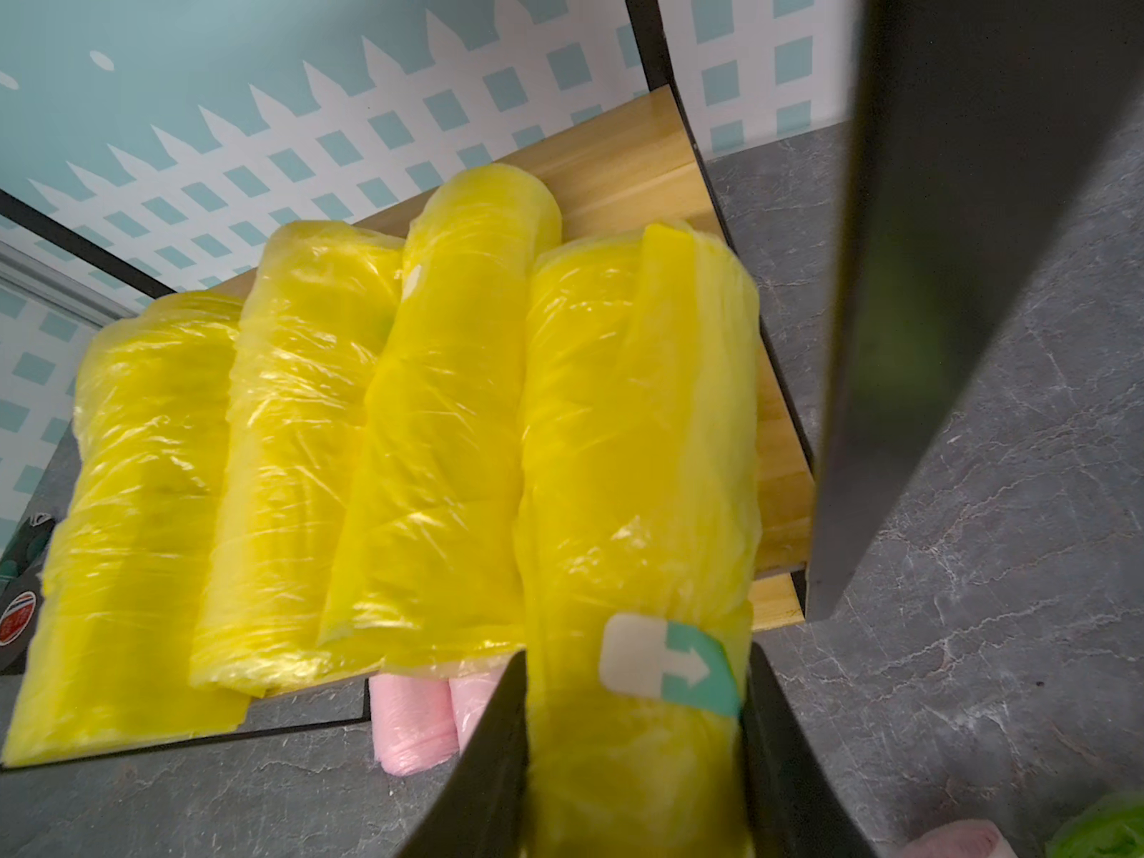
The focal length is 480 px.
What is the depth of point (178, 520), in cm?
14.2
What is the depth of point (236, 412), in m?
0.138
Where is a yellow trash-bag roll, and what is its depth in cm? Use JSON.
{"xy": [108, 695], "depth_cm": 12.3}
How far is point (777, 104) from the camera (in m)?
0.441
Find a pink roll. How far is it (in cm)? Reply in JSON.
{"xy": [413, 710], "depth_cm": 26.3}
